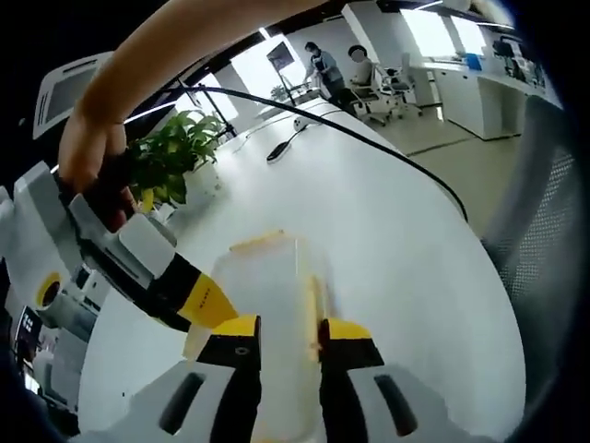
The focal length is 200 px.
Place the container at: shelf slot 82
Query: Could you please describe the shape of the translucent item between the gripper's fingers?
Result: It is roughly rectangular with rounded corners.
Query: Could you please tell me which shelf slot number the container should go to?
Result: Slot 82
Query: I'd like the distance from the camera to the potted plant at pixel <171, 153>. Measure in centimeters.
Result: About 41.8 centimetres
Query: How far off is the white table at pixel <388, 231> from whoever took this picture, in centimeters?
Result: About 21.4 centimetres
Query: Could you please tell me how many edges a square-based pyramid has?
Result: A square-based pyramid has eight edges.
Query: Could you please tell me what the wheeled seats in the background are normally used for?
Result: They are normally used for sitting on while working at a desk.
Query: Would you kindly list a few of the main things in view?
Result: Gripper, arm, plant, container, cable, table, chairs, people
